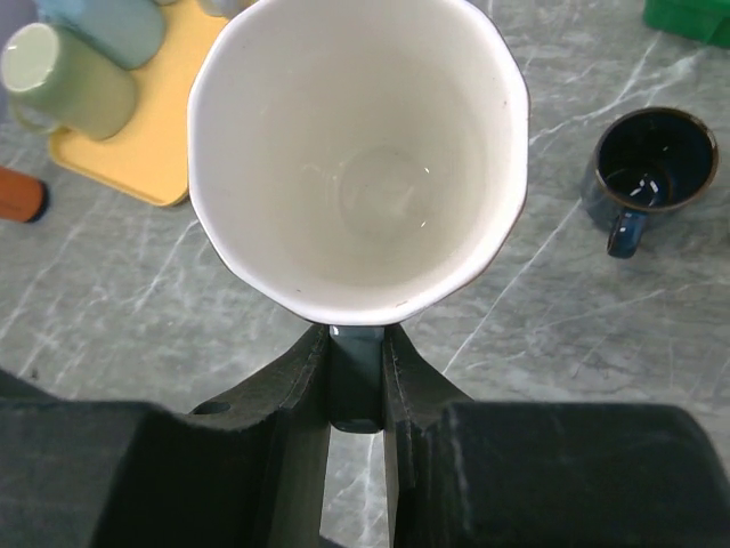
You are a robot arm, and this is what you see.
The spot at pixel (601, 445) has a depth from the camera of 3.2 centimeters.
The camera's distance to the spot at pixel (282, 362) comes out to 10.1 centimeters.
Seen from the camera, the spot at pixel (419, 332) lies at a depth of 36.6 centimeters.
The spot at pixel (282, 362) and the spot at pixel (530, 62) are 36.2 centimeters apart.
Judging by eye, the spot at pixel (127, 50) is 47.9 centimeters from the camera.
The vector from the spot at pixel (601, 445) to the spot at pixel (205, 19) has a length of 57.0 centimeters.
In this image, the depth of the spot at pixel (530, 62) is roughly 36.8 centimeters.
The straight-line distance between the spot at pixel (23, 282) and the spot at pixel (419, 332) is 47.3 centimeters.
